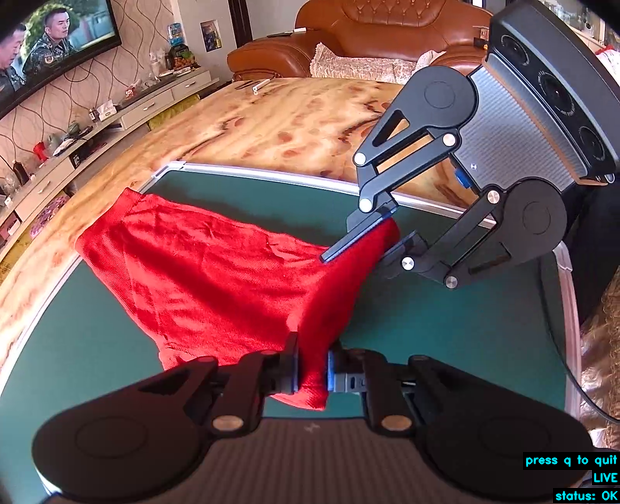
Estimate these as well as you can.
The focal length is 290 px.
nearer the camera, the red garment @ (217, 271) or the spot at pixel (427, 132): The spot at pixel (427, 132).
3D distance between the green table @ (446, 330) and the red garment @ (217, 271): 20.0 cm.
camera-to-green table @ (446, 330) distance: 20.7 cm.
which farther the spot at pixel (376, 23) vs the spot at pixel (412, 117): The spot at pixel (376, 23).
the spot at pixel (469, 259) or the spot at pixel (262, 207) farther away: The spot at pixel (262, 207).
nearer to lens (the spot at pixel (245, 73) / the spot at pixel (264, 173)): The spot at pixel (264, 173).
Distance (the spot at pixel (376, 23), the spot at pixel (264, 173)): 178.6 cm.
